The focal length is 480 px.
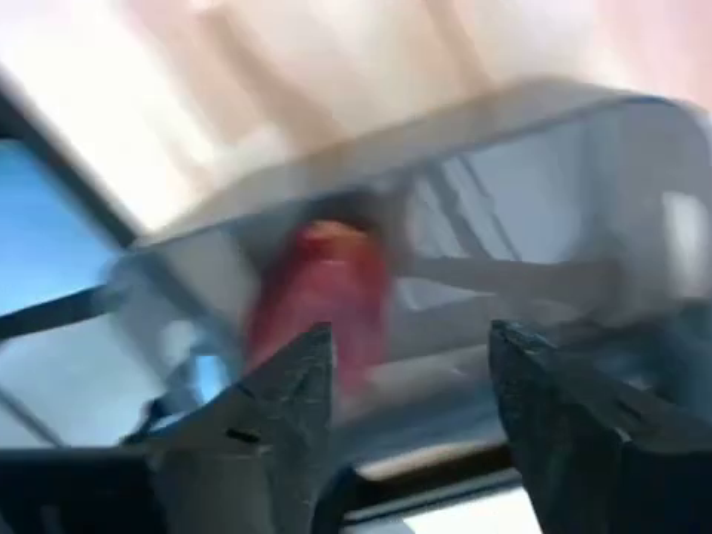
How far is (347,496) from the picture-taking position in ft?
1.034

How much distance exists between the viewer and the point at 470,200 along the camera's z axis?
0.741ft

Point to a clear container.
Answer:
(499, 267)

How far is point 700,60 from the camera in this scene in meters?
0.183

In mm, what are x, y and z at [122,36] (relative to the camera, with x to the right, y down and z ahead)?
(-103, -102, 217)

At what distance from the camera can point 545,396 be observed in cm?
8.2

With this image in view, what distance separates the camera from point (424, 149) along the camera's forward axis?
212 mm

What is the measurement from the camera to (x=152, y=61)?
0.723ft

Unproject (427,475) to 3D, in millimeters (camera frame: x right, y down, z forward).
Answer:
(46, 133, 306)

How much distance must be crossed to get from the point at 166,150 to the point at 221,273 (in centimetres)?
7.2

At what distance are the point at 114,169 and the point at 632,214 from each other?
0.842 ft

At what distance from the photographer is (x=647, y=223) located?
21.7 centimetres

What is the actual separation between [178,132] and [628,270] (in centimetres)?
22.9

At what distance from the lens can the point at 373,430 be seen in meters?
0.286

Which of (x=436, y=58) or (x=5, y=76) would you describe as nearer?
(x=436, y=58)

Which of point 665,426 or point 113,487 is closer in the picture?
point 113,487

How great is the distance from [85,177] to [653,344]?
1.025 feet
